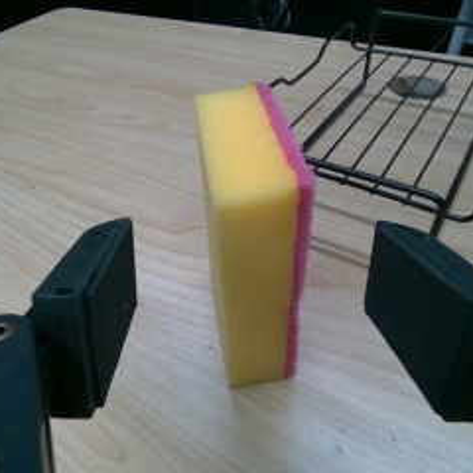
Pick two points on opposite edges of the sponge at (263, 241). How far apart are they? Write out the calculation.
Actual size ~ 12.3 cm
Edges: (250, 86), (275, 378)
Apparent size = sqrt((275 - 250)**2 + (378 - 86)**2) = 293 px
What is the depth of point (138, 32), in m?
0.56
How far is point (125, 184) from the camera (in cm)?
31.3
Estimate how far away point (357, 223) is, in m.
0.26
